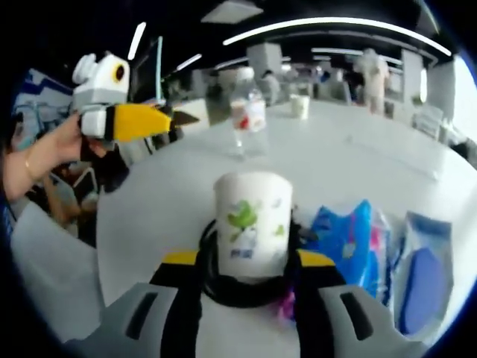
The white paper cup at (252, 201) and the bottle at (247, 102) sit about 19.1 cm from each other.
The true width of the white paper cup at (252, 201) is 5.8 cm.
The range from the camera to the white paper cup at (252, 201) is 11.7 cm.
